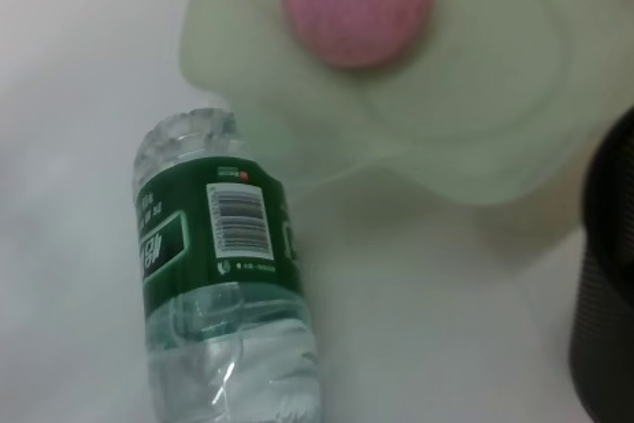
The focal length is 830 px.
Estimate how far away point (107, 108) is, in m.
0.412
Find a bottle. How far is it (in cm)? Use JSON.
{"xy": [229, 334], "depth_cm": 27.4}
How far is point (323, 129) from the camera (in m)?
0.369
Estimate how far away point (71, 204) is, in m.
0.390
